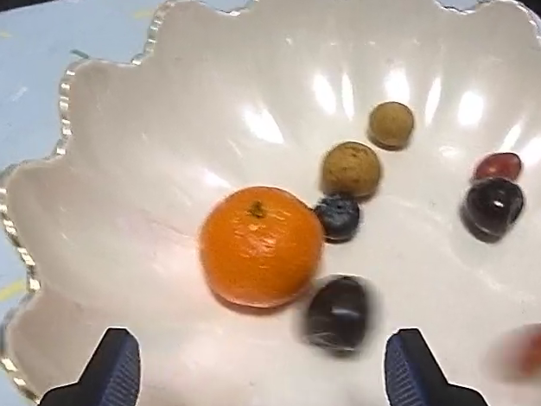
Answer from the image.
What's the minimum gripper opening that fits around the dark round fruit at <337, 312>? In inches, please. Just the number.

0.9

Tell me the width of the mandarin at <260, 242> in the real world. In inches, please. Just the number.

1.7

